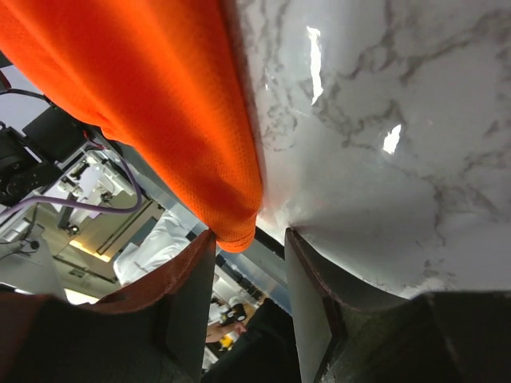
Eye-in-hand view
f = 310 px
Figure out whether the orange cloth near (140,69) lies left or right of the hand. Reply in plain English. Left, as far as I can tell.
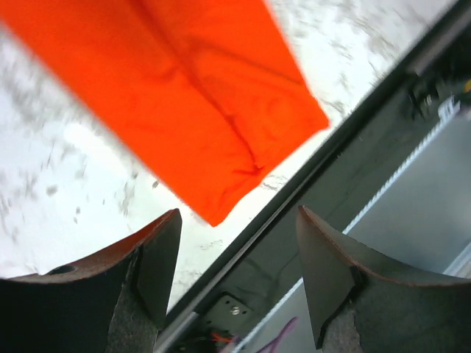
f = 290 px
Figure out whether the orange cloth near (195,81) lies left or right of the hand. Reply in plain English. Left, as far as I can tell.
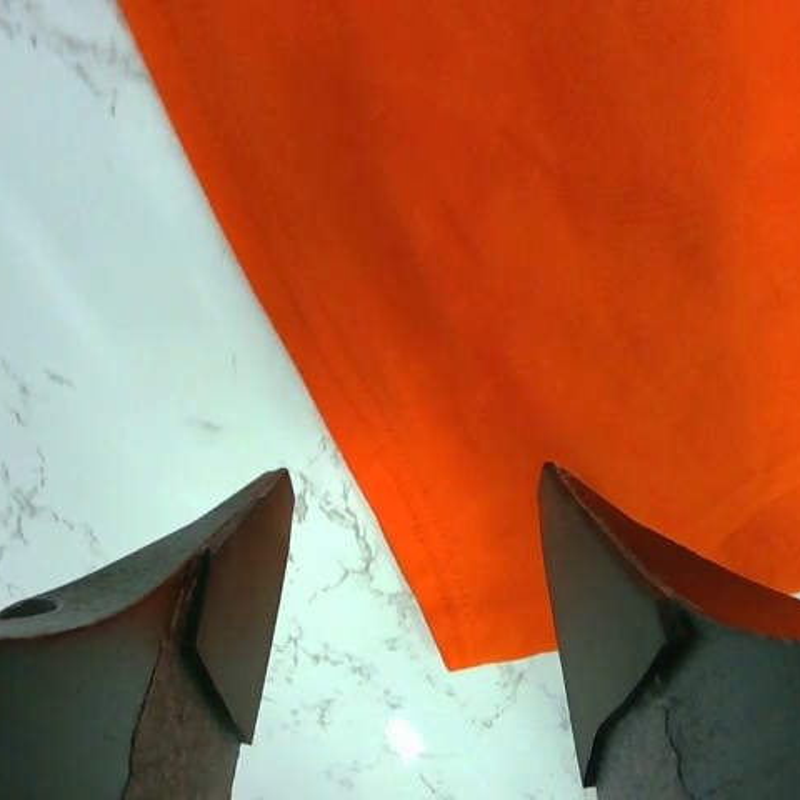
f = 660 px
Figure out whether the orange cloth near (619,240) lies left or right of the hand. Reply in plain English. Right, as far as I can tell.
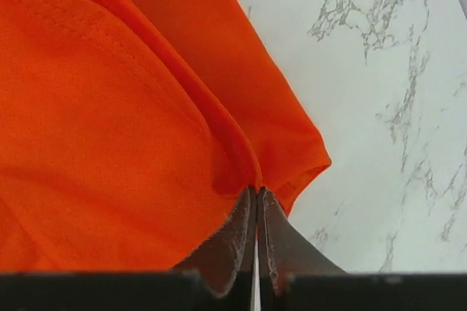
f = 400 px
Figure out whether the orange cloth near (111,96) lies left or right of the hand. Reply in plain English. Left, as far as I can tell.
